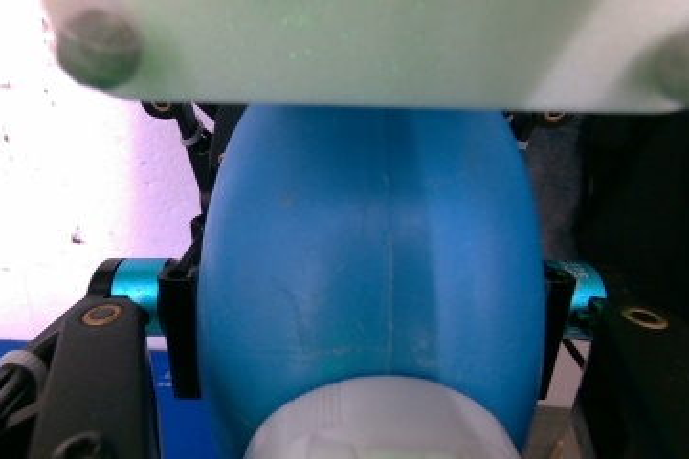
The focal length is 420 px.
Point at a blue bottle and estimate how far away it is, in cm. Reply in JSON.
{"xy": [370, 266], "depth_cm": 6.3}
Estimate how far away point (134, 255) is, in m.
0.290
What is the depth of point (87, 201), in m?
0.275
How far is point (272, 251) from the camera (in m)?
0.064
